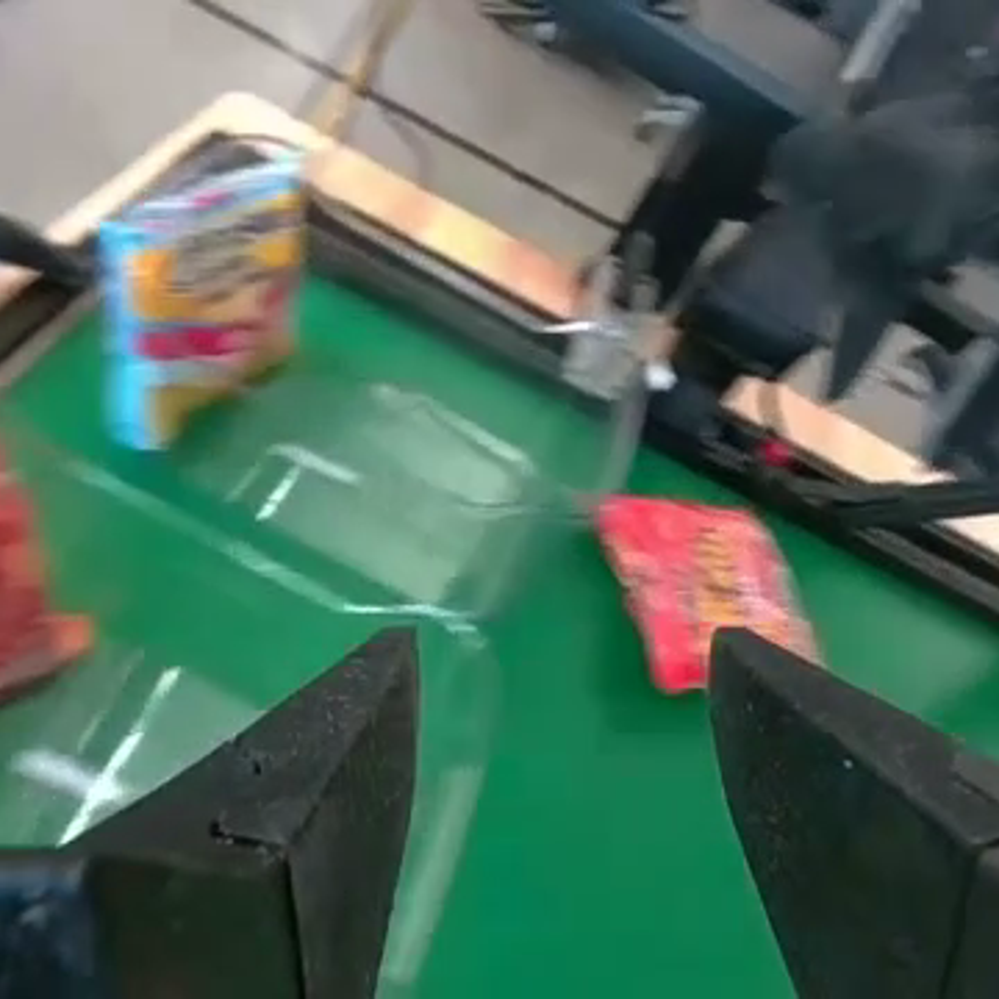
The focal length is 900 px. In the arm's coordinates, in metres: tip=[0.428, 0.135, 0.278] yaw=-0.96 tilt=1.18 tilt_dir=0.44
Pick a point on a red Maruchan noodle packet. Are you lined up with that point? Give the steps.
Red Maruchan noodle packet: at (695, 559)
Spot straight below the gripper: below the picture
Offset right in the picture: about 0.208 m
Offset up in the picture: about 0.280 m
Picture right, in the arm's axes = (cos(yaw), sin(yaw)) = (cos(-0.96), sin(-0.96)) = (0.574, -0.819)
Picture up, in the arm's axes = (-sin(yaw), cos(yaw)) = (0.819, 0.574)
Move = offset right * picture right + offset up * picture up = 0.208 * (0.574, -0.819) + 0.280 * (0.819, 0.574) = (0.349, -0.010) m
Target = tip + move = (0.428, 0.135) + (0.349, -0.010) = (0.777, 0.125) m
Distance to move = sqrt(0.349^2 + (-0.010)^2) = 0.349 m
Lined up (within 0.02 m)? 0.349 >= 0.02, so no
